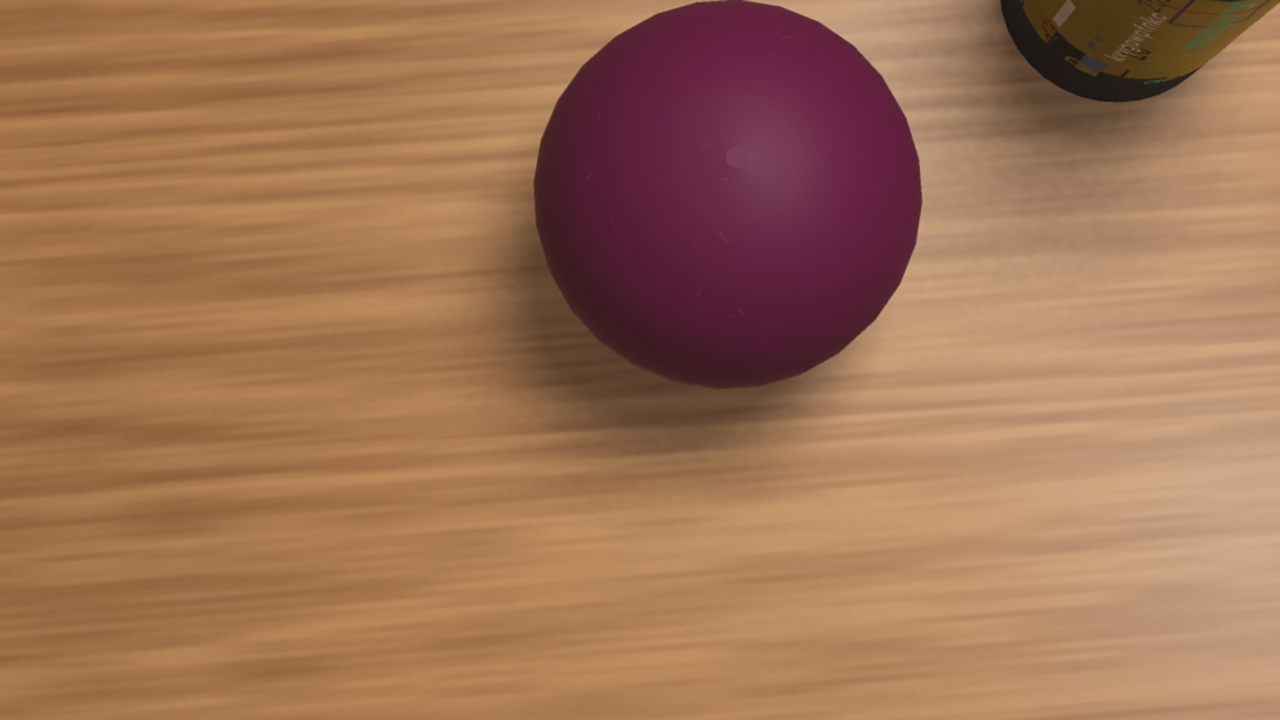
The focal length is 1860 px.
the point at x=122, y=33 or the ball at x=727, y=194 in front	The ball at x=727, y=194
the point at x=703, y=248 z-depth	11 in
the point at x=425, y=259 to the point at x=634, y=317 straight line	3 in
distance the point at x=881, y=150 to the point at x=544, y=167	2 in
the point at x=122, y=33 to the point at x=703, y=248 dist	5 in
depth reading for the point at x=881, y=150	12 in
closer: the point at x=867, y=175 or the point at x=425, y=259	The point at x=867, y=175
